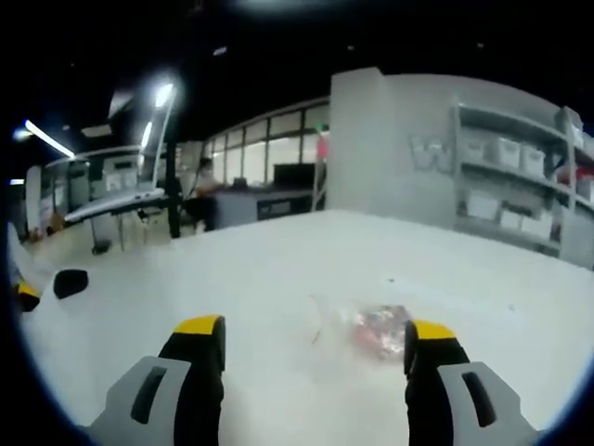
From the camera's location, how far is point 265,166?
4062mm

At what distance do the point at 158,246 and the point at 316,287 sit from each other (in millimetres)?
396

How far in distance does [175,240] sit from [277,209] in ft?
6.016

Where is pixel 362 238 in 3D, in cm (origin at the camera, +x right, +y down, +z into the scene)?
(15.1, 2.2, 54.9)

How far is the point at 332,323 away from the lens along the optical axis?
0.674ft

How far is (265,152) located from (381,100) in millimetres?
2710

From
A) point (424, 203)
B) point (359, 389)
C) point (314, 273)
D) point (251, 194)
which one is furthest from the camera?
point (251, 194)

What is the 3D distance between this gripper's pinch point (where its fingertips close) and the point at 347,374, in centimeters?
7.3

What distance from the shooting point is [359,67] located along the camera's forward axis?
2038 mm

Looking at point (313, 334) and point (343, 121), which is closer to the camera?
point (313, 334)

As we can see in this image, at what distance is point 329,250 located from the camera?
0.443 meters

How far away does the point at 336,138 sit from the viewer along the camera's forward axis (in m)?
2.479

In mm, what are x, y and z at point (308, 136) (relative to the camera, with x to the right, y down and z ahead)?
(-15, -1752, 3366)

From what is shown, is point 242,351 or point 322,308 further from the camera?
point 322,308

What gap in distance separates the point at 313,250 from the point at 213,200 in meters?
2.342

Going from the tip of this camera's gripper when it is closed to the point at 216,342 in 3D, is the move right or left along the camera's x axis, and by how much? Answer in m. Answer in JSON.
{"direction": "left", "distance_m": 0.055}

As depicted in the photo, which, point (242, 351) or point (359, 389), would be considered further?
point (242, 351)

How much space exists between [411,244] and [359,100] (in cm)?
249.1

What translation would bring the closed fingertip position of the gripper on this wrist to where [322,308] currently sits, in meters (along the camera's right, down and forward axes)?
(0.005, 0.042, 0.107)

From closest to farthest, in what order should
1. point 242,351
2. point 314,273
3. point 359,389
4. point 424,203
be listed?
point 359,389 < point 242,351 < point 314,273 < point 424,203

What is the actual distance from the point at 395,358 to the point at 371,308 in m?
0.087

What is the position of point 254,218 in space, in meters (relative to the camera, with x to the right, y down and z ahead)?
(-0.584, -0.127, 2.055)

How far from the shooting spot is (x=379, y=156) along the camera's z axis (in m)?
2.281

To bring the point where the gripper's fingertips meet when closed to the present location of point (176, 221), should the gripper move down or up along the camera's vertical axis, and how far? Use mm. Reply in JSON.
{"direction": "up", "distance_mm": 84}

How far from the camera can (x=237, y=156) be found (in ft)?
14.767

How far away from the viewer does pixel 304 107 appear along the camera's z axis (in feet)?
10.689

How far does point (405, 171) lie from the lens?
219.3cm
